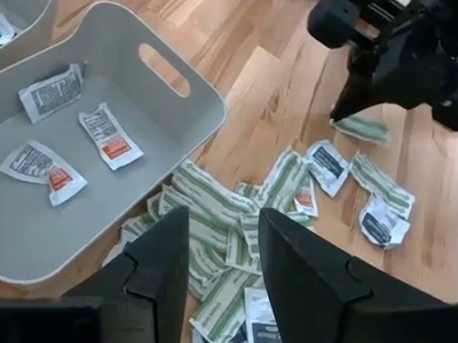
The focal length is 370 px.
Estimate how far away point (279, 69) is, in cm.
45.4
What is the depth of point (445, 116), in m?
0.372
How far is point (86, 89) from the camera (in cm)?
33.5
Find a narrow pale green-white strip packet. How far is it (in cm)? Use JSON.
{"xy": [376, 182], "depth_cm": 41.3}
